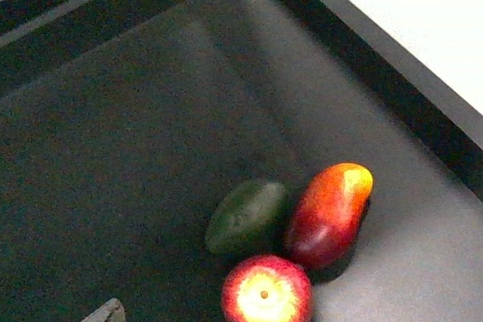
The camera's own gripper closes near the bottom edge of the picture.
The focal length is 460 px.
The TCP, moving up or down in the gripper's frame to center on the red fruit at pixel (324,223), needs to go 5.6 inches down.
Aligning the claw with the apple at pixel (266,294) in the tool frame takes 0.6 inches to the left and 7.0 inches down.
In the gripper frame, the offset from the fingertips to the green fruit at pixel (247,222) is 1.4 inches to the left, 6.2 inches down and 12.1 inches forward.
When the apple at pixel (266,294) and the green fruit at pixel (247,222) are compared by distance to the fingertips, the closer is the apple.
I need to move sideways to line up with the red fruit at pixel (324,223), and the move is 1.4 inches to the right.
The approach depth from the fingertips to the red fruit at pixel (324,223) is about 11.1 inches.
